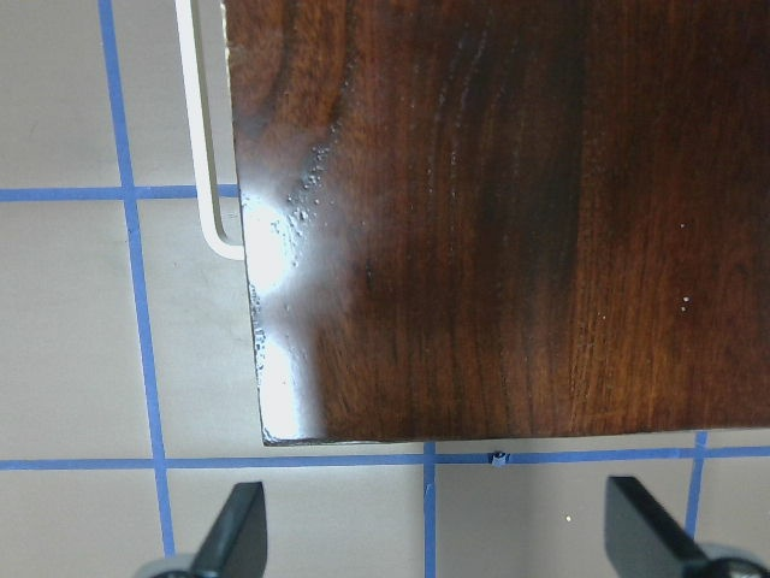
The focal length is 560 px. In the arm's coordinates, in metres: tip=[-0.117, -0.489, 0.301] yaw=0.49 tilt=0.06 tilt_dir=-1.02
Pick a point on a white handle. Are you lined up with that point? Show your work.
White handle: at (188, 18)
Where the gripper would land: (416, 380)
Error right in the image ≈ -0.106 m
Error up in the image ≈ 0.170 m
Image right, in the arm's axes = (cos(yaw), sin(yaw)) = (cos(0.49), sin(0.49)) = (0.882, 0.471)
Image up, in the arm's axes = (-sin(yaw), cos(yaw)) = (-0.471, 0.882)
Move = error right × image right + error up × image up = -0.106 × (0.882, 0.471) + 0.170 × (-0.471, 0.882) = (-0.174, 0.100) m
Target = tip + move = (-0.117, -0.489) + (-0.174, 0.100) = (-0.291, -0.389) m
Length of the move = √((-0.174)² + 0.100²) = 0.201 m
Lined up (within 0.02 m)? 0.201 ≥ 0.02, so no
